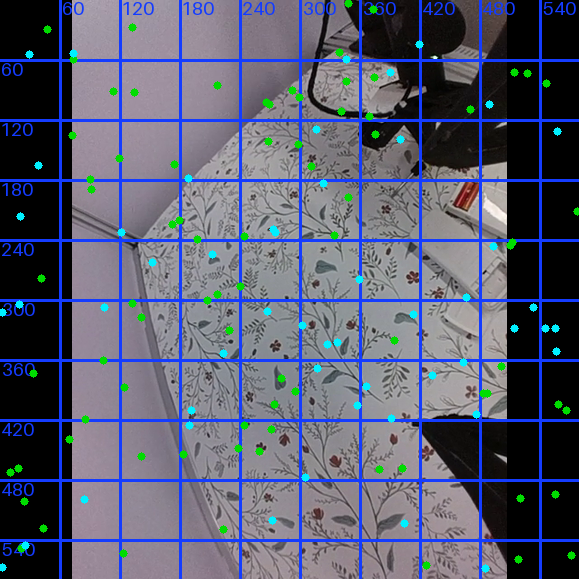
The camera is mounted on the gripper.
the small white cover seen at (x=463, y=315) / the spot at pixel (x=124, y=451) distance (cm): 49.5
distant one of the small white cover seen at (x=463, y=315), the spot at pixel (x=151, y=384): spot at pixel (x=151, y=384)
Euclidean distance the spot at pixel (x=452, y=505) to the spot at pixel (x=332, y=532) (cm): 14.3
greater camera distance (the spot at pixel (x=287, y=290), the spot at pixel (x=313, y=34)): spot at pixel (x=313, y=34)
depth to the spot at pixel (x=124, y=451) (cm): 38.3
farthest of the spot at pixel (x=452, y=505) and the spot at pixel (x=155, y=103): spot at pixel (x=155, y=103)
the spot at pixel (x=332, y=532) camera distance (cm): 28.8
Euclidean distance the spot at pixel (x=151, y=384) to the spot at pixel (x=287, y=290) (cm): 32.2
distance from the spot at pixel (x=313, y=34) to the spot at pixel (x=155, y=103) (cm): 41.4
